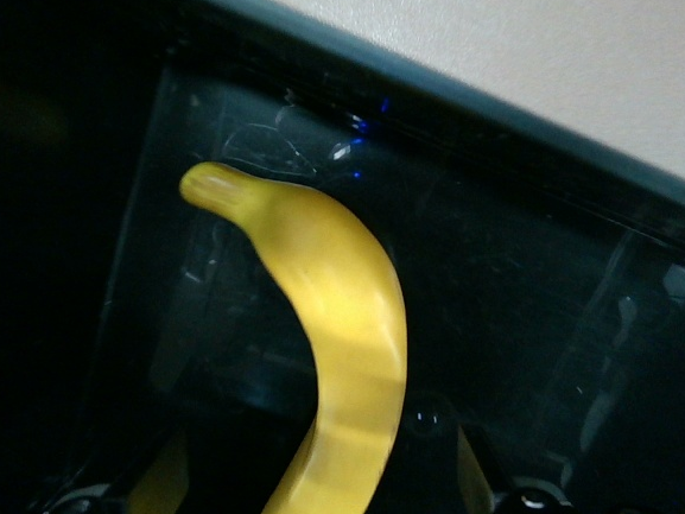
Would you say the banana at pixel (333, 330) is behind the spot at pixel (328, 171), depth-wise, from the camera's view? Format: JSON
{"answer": false}
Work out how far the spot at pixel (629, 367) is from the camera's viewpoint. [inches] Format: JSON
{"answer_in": 7.7}
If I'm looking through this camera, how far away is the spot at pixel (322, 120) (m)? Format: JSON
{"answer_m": 0.173}
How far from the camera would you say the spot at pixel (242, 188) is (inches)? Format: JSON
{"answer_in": 6.4}
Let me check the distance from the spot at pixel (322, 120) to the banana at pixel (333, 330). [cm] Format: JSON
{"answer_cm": 7.8}
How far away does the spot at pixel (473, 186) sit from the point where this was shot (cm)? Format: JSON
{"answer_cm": 17.8}
